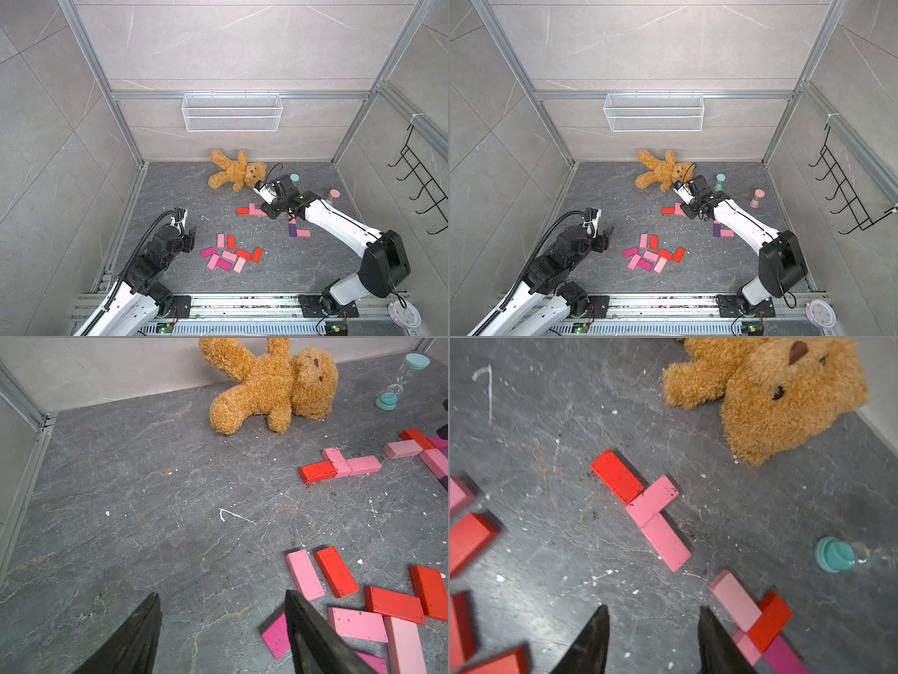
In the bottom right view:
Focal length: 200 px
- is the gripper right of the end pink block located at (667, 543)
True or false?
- False
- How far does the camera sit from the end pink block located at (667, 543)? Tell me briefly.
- The camera sees the end pink block located at (667, 543) at a depth of 8.9 in.
